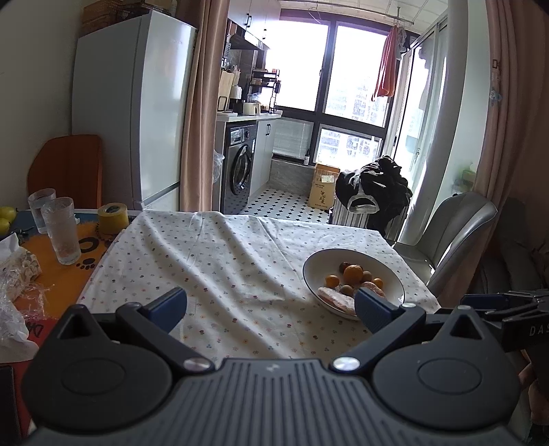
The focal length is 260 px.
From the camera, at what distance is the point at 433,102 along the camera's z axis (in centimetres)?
127.5

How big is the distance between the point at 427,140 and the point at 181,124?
1500 mm

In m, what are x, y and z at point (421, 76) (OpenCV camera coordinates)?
(1.324, -1.347, 1.664)

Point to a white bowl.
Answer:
[319,262]

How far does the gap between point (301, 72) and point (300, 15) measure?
30.36 inches

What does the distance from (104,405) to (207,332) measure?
0.337m

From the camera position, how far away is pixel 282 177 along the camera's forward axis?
3.018 meters

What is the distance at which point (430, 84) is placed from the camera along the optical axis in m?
1.280

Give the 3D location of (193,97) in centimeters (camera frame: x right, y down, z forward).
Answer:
(-40.3, -68.0, 115.4)

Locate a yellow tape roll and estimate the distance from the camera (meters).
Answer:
(112,214), 0.522 meters

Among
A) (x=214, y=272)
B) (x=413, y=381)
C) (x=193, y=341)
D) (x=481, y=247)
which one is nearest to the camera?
(x=413, y=381)

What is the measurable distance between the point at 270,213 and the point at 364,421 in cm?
242.8

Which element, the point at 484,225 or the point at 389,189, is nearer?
the point at 484,225

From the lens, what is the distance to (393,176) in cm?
129.4

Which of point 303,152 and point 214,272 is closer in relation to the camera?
point 214,272

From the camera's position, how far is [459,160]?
3.686ft

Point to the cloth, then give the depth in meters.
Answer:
(213, 261), 0.505 meters

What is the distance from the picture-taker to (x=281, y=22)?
2278mm

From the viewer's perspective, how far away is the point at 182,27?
0.858m

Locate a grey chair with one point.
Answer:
(453, 233)

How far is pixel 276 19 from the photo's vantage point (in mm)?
2120
